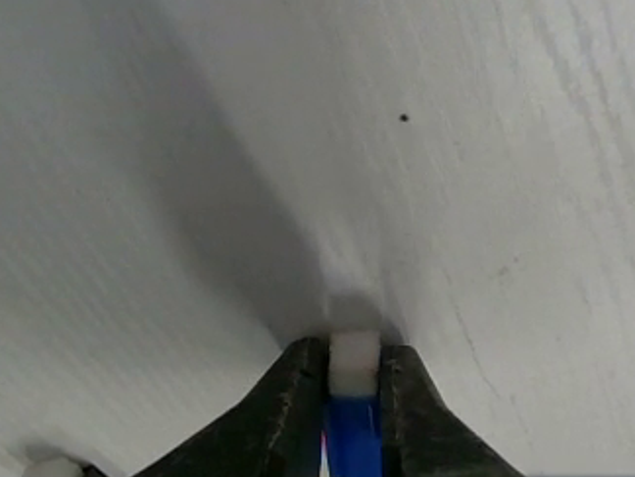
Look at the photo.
**Question:** From where this photo was taken, how far away is point x=69, y=297? Roughly is fine.
**Answer:** Depth: 141 millimeters.

**Question:** depth of point x=275, y=240
Roughly is fine.
**Answer:** Looks like 133 millimeters.

**Question:** Let me know the depth of point x=445, y=230. Roughly is fine.
**Answer:** Roughly 131 millimeters.

**Question:** Next: point x=244, y=350 or point x=573, y=87, which is closer to the camera?
**Answer:** Point x=573, y=87 is nearer the lens.

**Question:** How far is point x=212, y=67 from where the picture was taken? Roughly is fine.
**Answer:** It's roughly 115 millimeters from the lens.

**Question:** How far into the scene is point x=506, y=150, counting from the camera? Roughly is fine.
**Answer:** Depth: 121 millimeters.

**Question:** What distance is there between point x=445, y=230 and point x=244, y=350? Roughly is fine.
**Answer:** approx 46 millimeters

**Question:** How far do you reckon point x=506, y=150 is from point x=573, y=87? Roughly is fine.
**Answer:** Looks like 14 millimeters.

